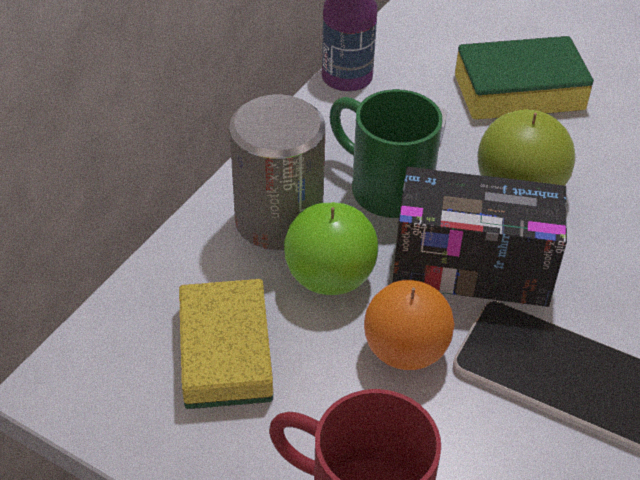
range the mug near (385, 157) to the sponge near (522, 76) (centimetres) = 20.4
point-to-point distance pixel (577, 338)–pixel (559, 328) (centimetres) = 1.5
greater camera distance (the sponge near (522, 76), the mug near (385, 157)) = sponge
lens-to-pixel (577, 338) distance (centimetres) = 79.3
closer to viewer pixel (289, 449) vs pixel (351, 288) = pixel (289, 449)
